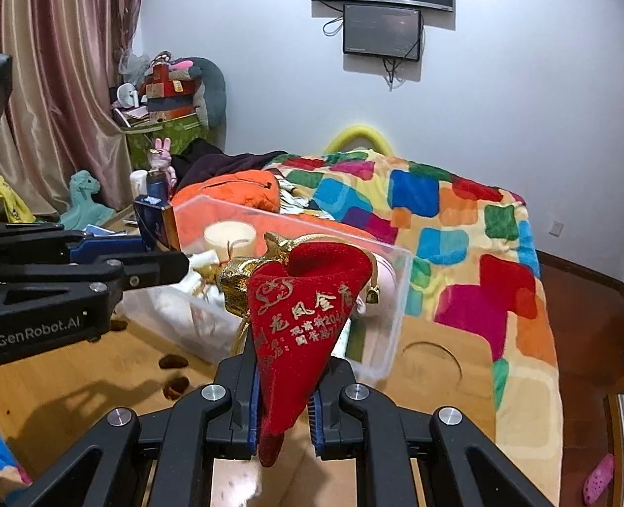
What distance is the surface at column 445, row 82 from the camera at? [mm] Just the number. 1280
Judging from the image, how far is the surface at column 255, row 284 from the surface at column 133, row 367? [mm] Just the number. 201
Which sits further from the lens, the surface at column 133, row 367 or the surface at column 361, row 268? surface at column 133, row 367
